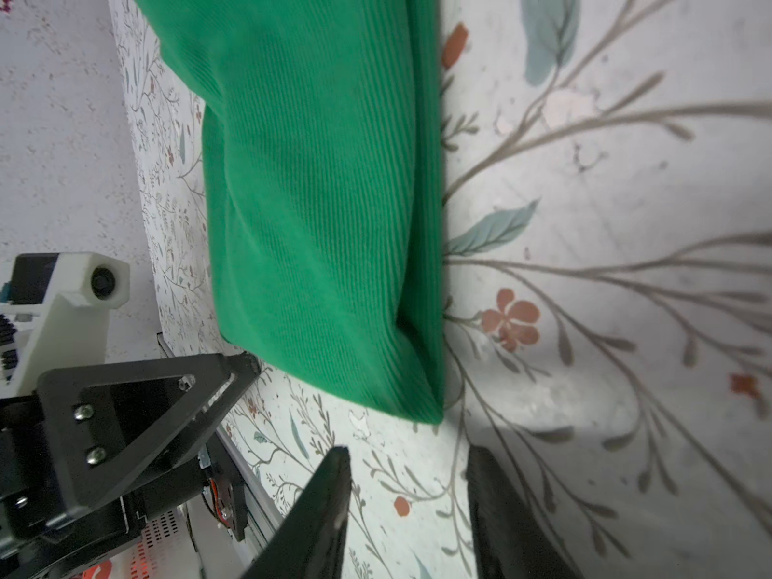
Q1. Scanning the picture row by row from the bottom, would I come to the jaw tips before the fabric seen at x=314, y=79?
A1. Yes.

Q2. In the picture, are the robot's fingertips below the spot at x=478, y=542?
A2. No.

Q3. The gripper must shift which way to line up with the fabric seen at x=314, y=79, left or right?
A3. My answer: left.

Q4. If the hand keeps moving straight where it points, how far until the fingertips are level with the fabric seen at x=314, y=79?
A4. 5.8 centimetres or so.

